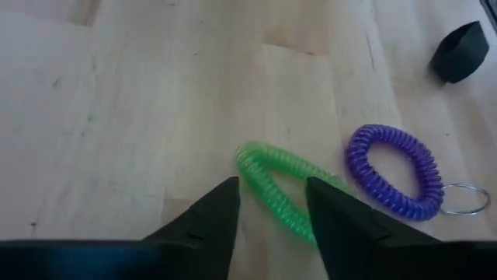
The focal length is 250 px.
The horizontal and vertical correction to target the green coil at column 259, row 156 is 6 mm left and 13 mm up.
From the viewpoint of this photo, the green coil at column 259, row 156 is 107 mm away.
